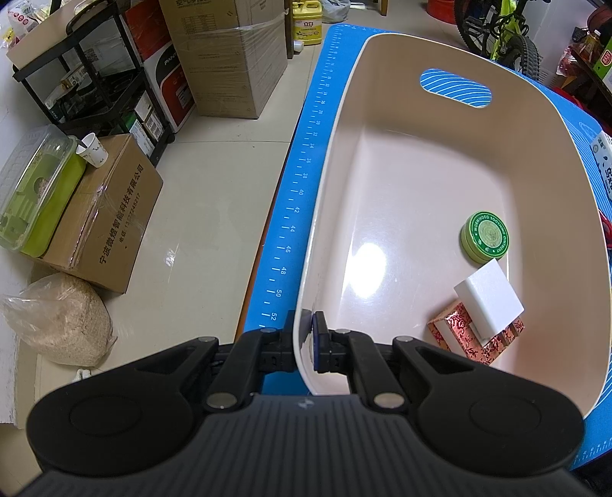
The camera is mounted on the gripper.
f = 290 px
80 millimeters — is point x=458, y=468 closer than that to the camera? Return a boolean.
True
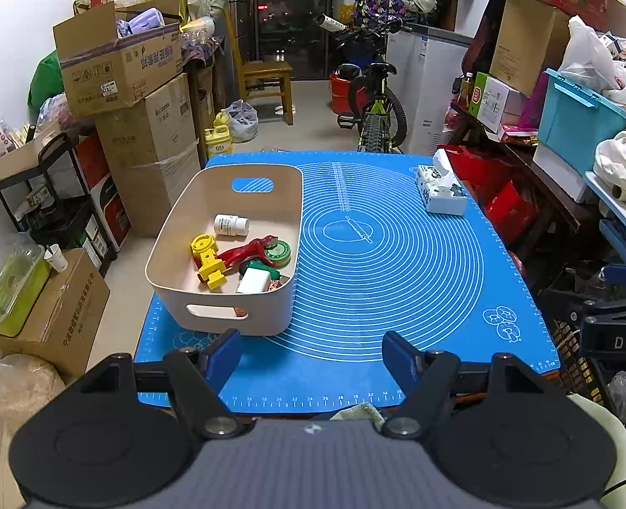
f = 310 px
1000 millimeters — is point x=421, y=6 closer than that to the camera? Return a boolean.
False
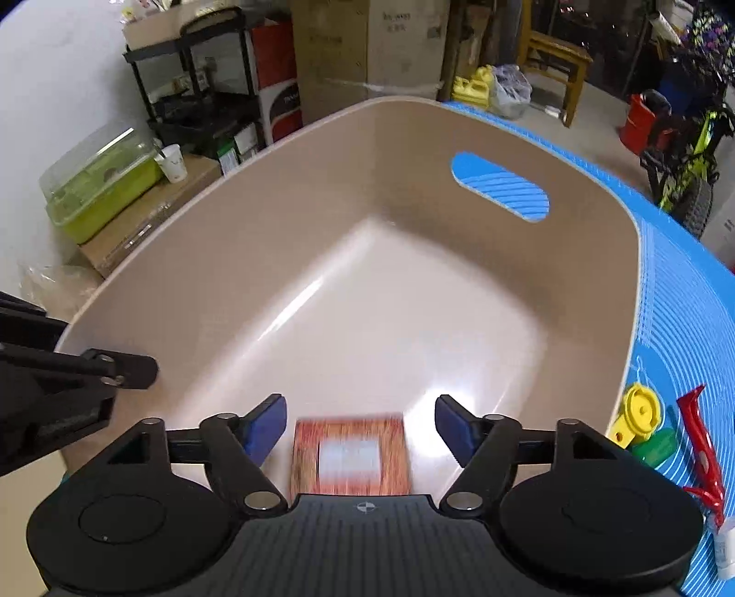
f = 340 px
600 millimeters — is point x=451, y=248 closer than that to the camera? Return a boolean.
True
